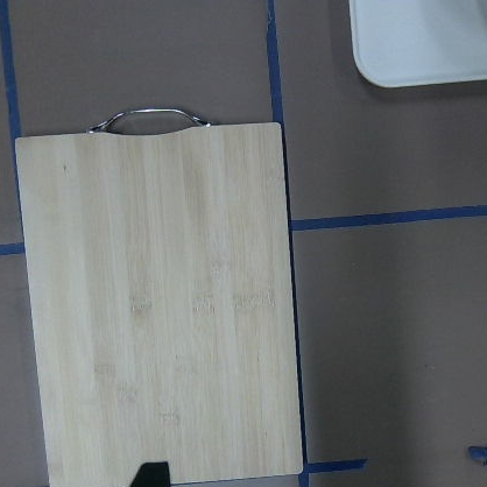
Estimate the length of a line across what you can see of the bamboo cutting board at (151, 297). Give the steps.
Physical size ~ 24.6 cm
Opposite edges: (30, 307), (293, 286)
Size in pixels = sqrt((293 - 30)**2 + (307 - 286)**2) = 264 px
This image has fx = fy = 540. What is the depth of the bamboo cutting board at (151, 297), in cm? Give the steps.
Depth = focal length * physical size / size in pixels = 540 * 24.6 / 264 = 50.3 cm
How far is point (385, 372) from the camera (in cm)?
52.4
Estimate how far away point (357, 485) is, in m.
0.534
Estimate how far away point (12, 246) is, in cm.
50.2
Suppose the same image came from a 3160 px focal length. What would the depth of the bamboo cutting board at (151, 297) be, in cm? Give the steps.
Depth = focal length * physical size / size in pixels = 3160 * 24.6 / 264 = 294.5 cm
